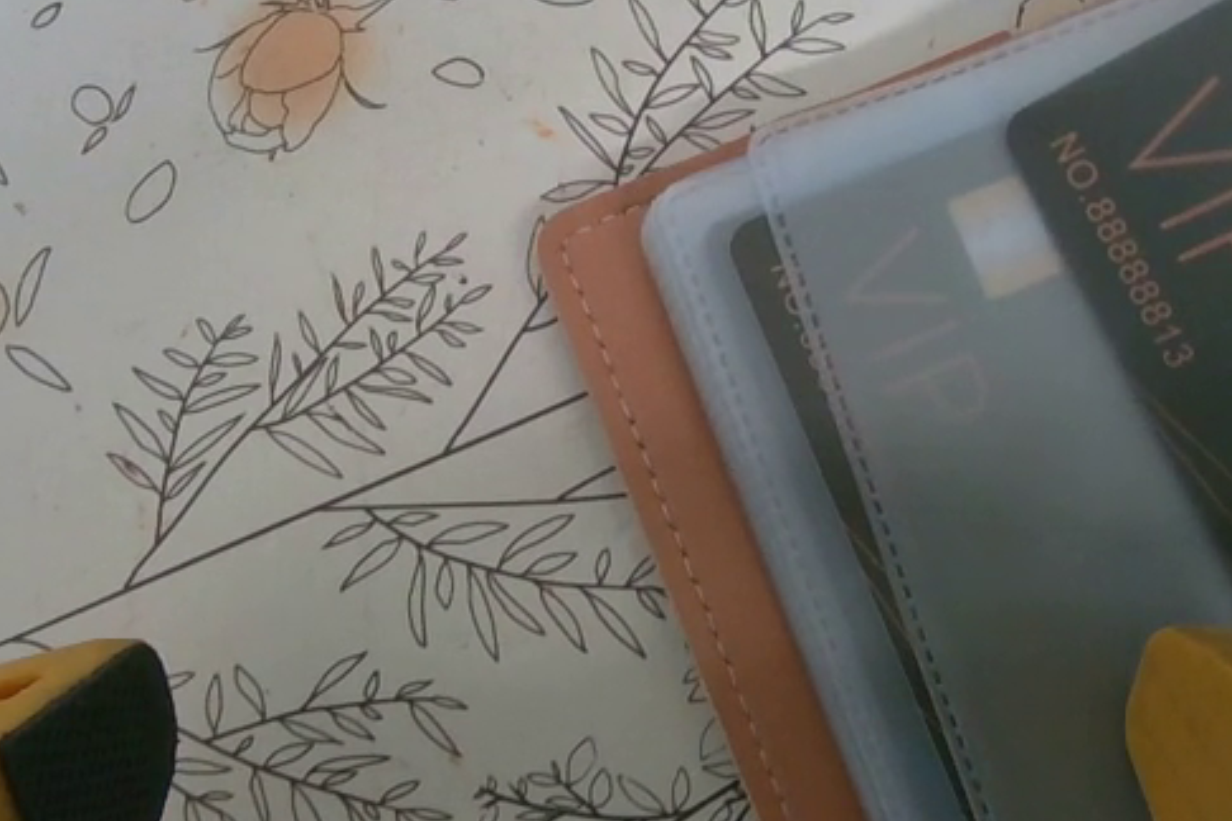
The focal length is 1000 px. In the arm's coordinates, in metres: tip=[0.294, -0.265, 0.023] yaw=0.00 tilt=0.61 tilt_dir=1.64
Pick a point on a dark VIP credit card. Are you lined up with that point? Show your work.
Dark VIP credit card: pixel (1228, 244)
Spot straight below the gripper: (655, 656)
Error right in the picture ≈ 0.056 m
Error up in the picture ≈ 0.041 m
Picture right, in the arm's axes = (cos(yaw), sin(yaw)) = (cos(0.00), sin(0.00)) = (1.000, 0.000)
Picture up, in the arm's axes = (-sin(yaw), cos(yaw)) = (0.000, 1.000)
Move = error right × picture right + error up × picture up = 0.056 × (1.000, 0.000) + 0.041 × (0.000, 1.000) = (0.056, 0.041) m
Target = tip + move = (0.294, -0.265) + (0.056, 0.041) = (0.350, -0.224) m
Distance to move = √(0.056² + 0.041²) = 0.069 m
Lined up (within 0.02 m)? 0.069 ≥ 0.02, so no
